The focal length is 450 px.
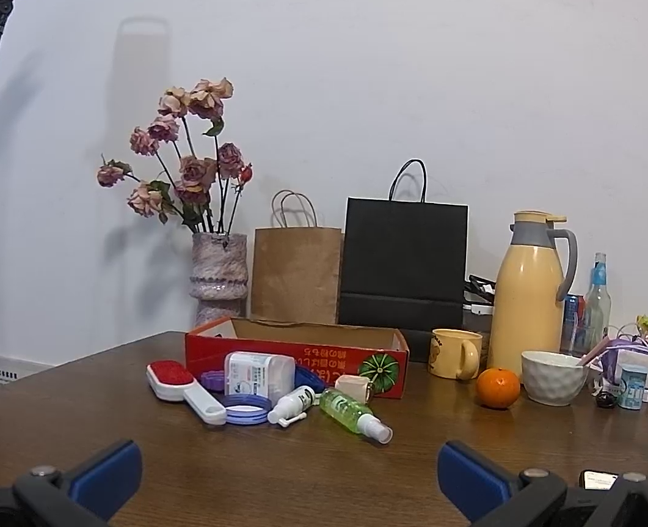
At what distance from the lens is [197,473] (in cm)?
35.6

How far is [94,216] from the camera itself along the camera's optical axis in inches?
45.86

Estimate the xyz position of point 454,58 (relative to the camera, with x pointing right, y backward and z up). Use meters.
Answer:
(0.322, -1.009, 0.513)

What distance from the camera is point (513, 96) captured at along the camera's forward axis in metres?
0.986

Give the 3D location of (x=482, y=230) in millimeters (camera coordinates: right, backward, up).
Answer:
(362, -998, 84)

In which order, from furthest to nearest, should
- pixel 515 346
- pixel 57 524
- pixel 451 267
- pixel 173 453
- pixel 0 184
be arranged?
pixel 0 184, pixel 451 267, pixel 515 346, pixel 173 453, pixel 57 524

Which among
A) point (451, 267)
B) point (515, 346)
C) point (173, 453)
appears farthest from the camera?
point (451, 267)

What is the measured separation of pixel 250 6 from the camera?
109.7 centimetres

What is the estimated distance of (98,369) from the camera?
661mm

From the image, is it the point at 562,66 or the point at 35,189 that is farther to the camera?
the point at 35,189

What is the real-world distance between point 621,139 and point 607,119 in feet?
0.190

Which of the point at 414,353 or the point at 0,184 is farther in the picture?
the point at 0,184

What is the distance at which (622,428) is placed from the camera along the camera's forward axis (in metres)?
0.508

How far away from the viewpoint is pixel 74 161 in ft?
3.877

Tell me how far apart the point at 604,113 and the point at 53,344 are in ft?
5.471

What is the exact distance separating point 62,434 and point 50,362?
38.55 inches

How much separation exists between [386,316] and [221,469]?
59.5 centimetres

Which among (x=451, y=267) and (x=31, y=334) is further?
(x=31, y=334)

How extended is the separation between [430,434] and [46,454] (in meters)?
0.414

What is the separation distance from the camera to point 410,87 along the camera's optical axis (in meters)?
1.027

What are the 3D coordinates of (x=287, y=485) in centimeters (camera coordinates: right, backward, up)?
(-2.9, -34.9, -18.6)

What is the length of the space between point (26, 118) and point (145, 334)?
0.860 m

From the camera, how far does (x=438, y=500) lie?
0.333 m
